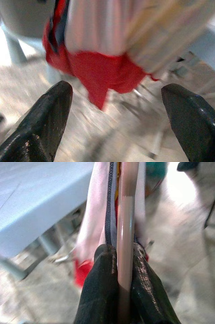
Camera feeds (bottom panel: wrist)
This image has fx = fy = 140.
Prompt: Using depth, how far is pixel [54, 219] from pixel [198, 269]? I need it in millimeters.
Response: 886 millimeters

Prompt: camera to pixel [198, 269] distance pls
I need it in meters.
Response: 0.813 meters

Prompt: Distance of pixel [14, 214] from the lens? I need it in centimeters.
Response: 20.7 centimeters

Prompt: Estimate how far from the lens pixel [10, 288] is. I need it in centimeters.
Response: 99.4 centimeters

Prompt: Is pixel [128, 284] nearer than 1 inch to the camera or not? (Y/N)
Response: N

